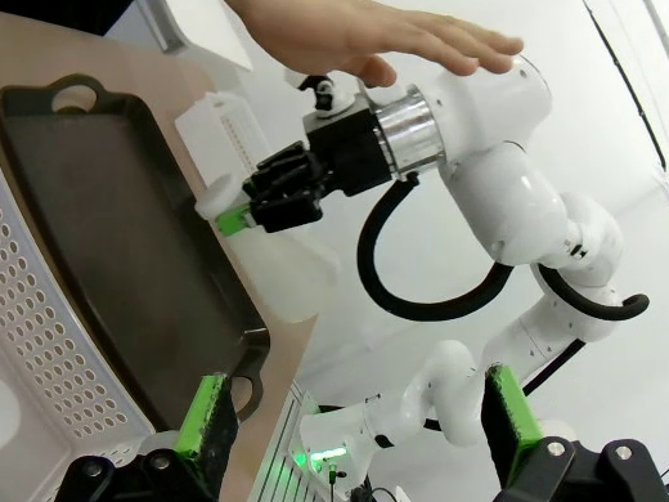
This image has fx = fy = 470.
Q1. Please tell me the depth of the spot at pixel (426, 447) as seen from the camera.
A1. The depth of the spot at pixel (426, 447) is 1779 millimeters.

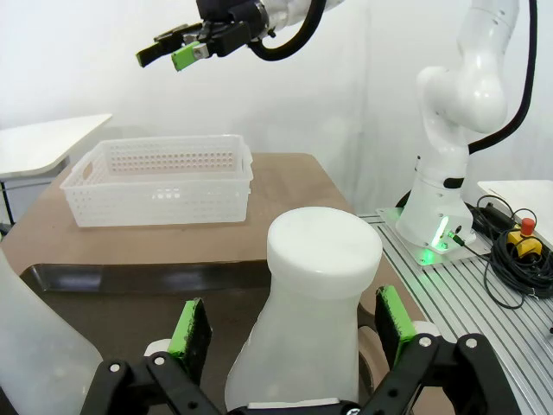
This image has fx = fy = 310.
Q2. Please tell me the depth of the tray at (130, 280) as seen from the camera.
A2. The depth of the tray at (130, 280) is 314 millimeters.

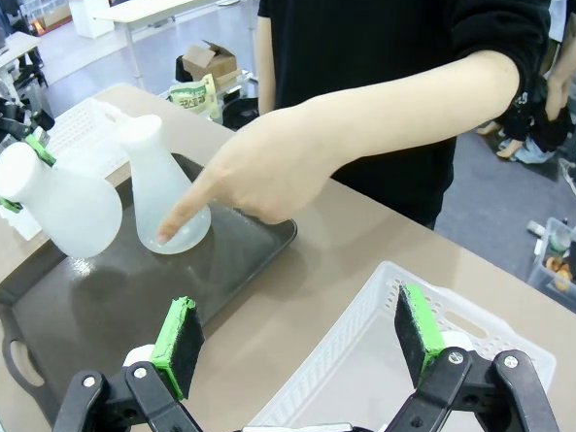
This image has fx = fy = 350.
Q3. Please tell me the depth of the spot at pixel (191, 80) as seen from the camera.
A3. The depth of the spot at pixel (191, 80) is 2247 millimeters.

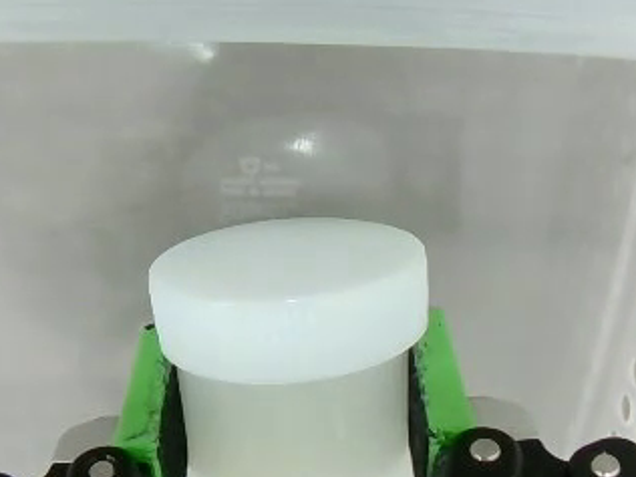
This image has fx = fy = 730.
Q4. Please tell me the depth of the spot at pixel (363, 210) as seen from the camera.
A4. The depth of the spot at pixel (363, 210) is 166 millimeters.

